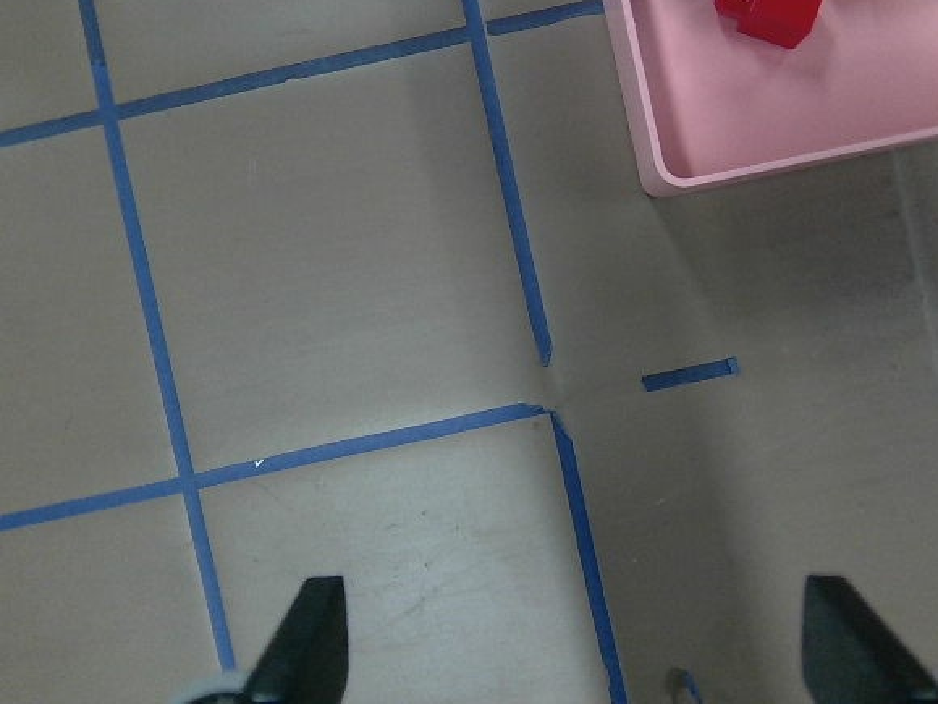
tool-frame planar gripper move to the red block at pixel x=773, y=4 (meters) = right: 0.133 / up: 0.209
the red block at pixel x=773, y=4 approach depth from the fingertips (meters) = 0.306
